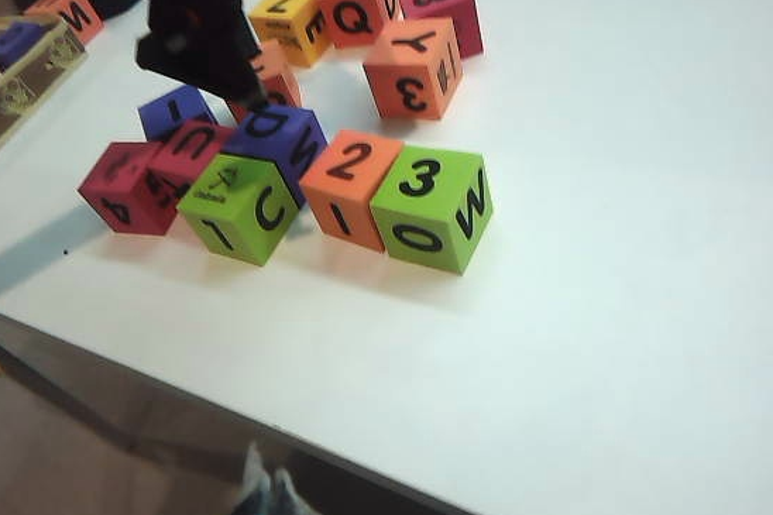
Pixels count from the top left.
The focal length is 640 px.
Q: Would pushing the lime-green cube at (432, 206) to the left, as seen from the camera, move it toward the yellow block at (288, 17)?
A: yes
Q: Which way, rightward or leftward in the camera's view, must the lime-green cube at (432, 206) be slid to knock into the yellow block at (288, 17)?
A: leftward
Q: In a top-to-bottom list of what's in the photo, would the yellow block at (288, 17) be placed ahead of the lime-green cube at (432, 206)?
A: yes
